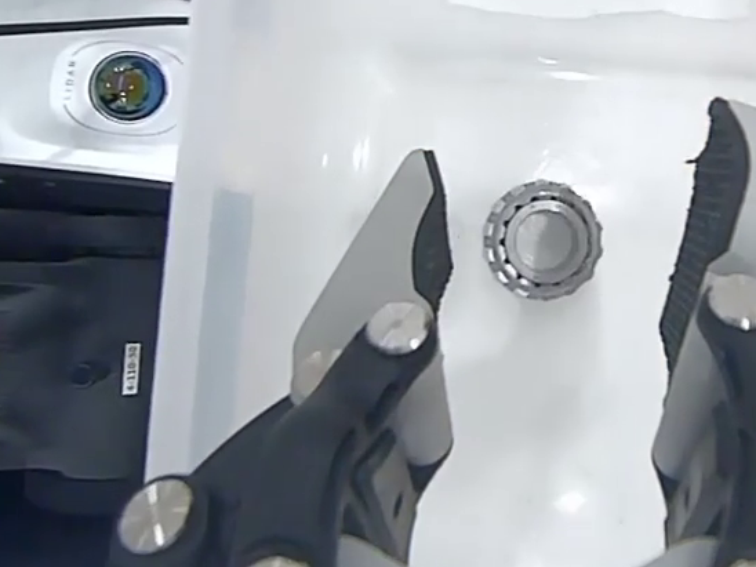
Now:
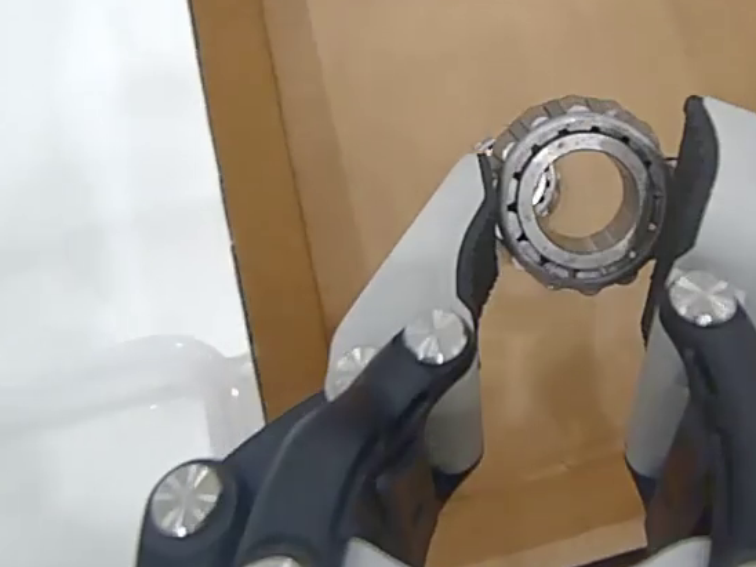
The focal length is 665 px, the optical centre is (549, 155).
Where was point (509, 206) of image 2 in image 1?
moved
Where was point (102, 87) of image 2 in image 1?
out of view
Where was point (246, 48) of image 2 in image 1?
out of view
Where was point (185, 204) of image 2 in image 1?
out of view
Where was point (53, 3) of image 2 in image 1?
out of view
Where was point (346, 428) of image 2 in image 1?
on the gripper
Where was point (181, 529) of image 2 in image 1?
on the gripper
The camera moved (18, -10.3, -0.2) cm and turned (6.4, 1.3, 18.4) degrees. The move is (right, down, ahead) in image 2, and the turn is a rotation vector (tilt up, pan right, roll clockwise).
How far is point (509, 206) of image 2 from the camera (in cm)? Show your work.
In image 1: it moved, so can't triangulate
Estimated depth ≈ 12.5 cm
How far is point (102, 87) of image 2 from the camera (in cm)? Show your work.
In image 1: out of view, so can't triangulate
Estimated depth ≈ 25.5 cm
